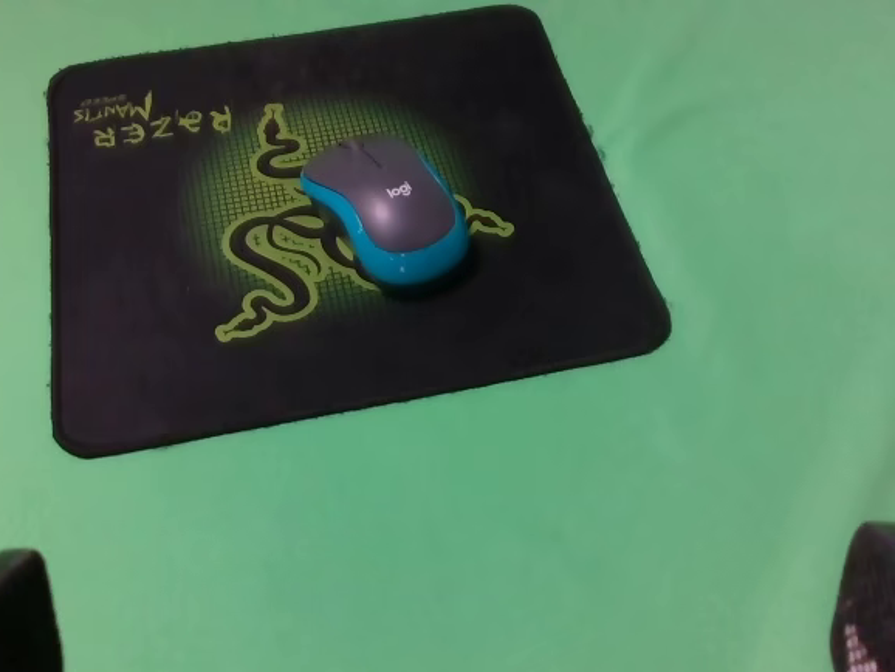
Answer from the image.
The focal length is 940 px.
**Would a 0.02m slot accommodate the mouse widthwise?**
No

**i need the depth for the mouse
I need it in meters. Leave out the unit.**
0.416

